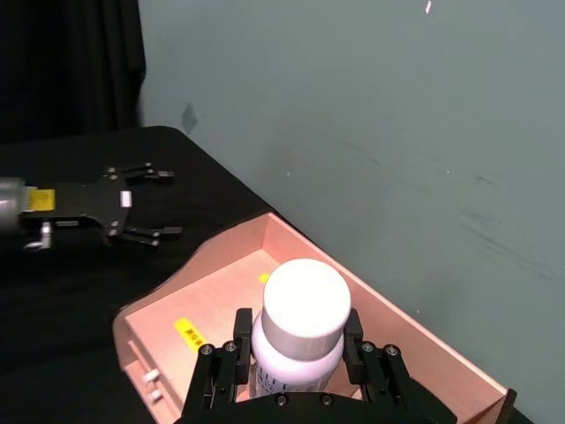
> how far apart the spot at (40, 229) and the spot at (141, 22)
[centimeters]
70.6 centimeters
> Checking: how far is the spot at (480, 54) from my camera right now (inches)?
13.5 inches
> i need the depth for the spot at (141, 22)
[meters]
0.846 meters
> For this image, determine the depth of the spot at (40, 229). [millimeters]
341 millimeters
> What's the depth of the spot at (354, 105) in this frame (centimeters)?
46.9 centimeters
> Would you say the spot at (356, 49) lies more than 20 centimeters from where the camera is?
yes
